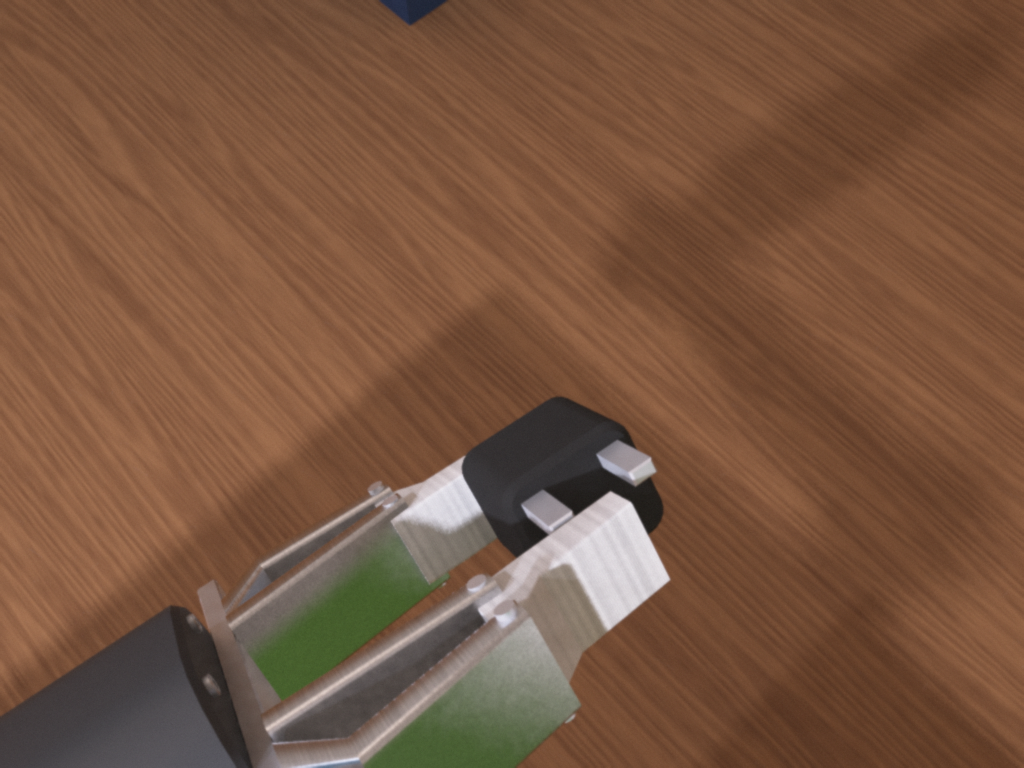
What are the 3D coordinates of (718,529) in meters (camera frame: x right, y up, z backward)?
(0.252, -0.178, -1.226)

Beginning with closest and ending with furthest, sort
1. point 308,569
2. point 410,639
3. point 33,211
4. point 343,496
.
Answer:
point 410,639
point 308,569
point 343,496
point 33,211

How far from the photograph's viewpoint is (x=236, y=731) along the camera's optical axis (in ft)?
0.67

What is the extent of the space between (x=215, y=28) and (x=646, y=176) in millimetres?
736

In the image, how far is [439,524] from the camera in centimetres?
26.8

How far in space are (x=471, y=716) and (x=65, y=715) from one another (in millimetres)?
87

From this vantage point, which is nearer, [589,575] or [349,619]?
[589,575]

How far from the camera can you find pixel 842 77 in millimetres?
1542

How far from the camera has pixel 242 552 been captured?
4.009 ft

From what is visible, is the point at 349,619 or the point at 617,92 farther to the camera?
the point at 617,92

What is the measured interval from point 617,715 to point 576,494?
960mm

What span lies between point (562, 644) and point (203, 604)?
4.55 inches

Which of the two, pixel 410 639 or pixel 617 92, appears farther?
pixel 617 92

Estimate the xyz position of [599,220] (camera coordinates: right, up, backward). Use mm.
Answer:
(125, 233, -1431)

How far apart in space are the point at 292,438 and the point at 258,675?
1070 millimetres

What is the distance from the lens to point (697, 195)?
4.750 feet

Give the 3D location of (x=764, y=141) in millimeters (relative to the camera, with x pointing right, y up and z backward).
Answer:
(375, 360, -1489)

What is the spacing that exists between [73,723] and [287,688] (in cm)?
6.2

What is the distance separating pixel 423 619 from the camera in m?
0.21

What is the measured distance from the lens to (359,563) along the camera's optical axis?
26.1 centimetres

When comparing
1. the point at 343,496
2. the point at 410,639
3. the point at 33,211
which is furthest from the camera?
the point at 33,211

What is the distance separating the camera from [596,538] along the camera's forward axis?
0.21m

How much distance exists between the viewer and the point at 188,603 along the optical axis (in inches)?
47.05
